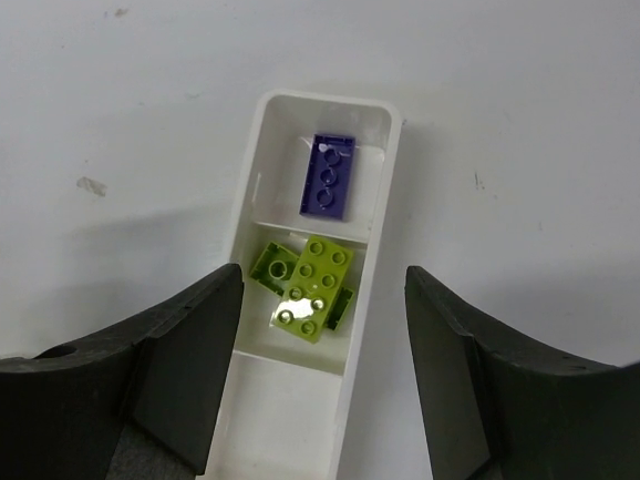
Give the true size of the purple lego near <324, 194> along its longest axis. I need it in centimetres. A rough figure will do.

about 6 cm

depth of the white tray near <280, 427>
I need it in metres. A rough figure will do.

about 0.31 m

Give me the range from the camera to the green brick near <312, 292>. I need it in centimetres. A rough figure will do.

about 28 cm

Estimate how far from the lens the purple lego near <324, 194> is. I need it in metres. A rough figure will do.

about 0.32 m

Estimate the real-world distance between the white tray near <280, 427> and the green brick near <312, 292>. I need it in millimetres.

about 108 mm

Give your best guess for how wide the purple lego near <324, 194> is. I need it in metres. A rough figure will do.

about 0.03 m

